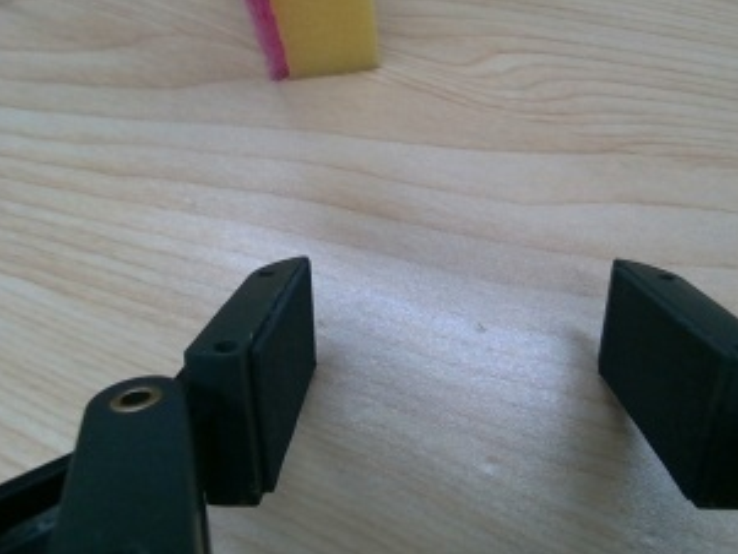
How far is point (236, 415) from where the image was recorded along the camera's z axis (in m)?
0.068

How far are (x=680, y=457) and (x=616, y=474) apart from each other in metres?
0.027

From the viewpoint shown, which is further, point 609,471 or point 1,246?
point 1,246

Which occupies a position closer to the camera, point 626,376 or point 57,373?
point 626,376

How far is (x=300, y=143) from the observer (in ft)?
0.462

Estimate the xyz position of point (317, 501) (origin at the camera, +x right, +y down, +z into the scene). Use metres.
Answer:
(-0.009, 0.041, 0.098)

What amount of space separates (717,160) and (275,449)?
12.7cm

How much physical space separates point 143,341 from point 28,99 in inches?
3.51

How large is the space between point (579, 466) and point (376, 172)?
8.1 cm

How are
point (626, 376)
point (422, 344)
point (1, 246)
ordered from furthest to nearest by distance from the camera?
1. point (1, 246)
2. point (422, 344)
3. point (626, 376)

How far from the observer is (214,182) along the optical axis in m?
0.137

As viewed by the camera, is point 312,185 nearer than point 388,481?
No

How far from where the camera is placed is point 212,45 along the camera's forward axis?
163 millimetres

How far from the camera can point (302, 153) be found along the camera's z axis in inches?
5.48

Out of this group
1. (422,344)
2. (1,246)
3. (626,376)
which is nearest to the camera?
(626,376)

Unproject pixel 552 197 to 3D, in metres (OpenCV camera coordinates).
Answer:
(0.045, -0.019, 0.126)

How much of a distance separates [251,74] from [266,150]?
0.098 ft

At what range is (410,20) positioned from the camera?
0.163 meters

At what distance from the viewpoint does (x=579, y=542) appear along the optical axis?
0.296ft

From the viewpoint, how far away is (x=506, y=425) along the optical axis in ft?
0.332

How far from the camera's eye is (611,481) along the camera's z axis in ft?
0.310

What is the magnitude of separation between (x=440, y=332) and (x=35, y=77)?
14.0 centimetres

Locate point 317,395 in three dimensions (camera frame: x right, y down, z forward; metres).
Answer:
(-0.010, 0.024, 0.108)
